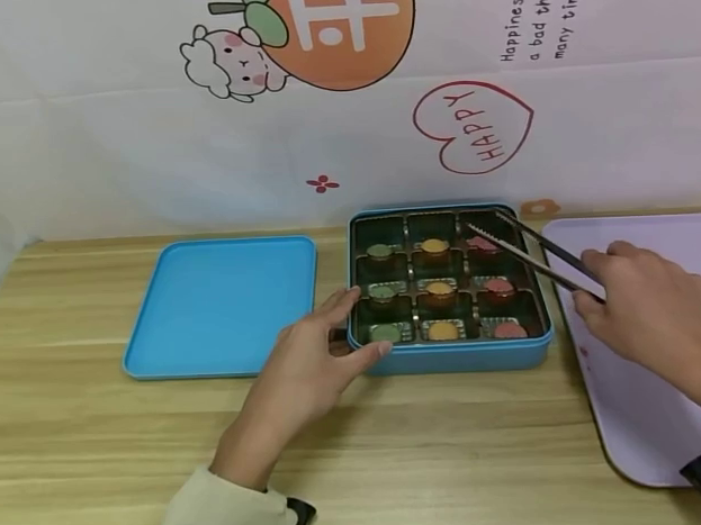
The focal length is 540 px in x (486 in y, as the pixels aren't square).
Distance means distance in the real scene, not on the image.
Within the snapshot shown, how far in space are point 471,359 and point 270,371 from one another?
0.611ft

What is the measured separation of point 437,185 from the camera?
58.3 cm

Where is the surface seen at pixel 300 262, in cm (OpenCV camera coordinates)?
(-5.6, 0.0, 59.9)

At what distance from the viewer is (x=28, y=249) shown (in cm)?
67.9

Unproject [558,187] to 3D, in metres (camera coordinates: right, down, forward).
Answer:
(0.232, -0.093, 0.585)

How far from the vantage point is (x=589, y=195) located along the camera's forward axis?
0.600m

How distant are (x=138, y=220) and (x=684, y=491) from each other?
0.604 metres

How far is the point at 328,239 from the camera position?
65.6cm

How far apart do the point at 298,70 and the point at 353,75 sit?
47 mm

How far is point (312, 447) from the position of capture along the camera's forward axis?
49.2cm

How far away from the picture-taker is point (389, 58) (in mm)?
420

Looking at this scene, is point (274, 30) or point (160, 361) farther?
point (160, 361)

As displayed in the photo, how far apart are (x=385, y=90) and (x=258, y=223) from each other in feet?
0.878

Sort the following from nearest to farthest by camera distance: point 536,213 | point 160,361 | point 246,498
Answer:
point 246,498, point 160,361, point 536,213

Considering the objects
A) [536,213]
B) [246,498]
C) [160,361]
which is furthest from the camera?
[536,213]

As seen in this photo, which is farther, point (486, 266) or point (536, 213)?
point (536, 213)

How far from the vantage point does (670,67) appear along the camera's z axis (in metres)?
0.433

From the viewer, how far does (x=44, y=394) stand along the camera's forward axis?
54.1 centimetres

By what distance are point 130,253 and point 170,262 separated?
65 mm

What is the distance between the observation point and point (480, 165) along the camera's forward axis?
1.788 ft

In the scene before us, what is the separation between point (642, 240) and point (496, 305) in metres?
0.165

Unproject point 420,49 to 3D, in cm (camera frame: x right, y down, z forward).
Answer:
(5.6, -19.1, 41.3)
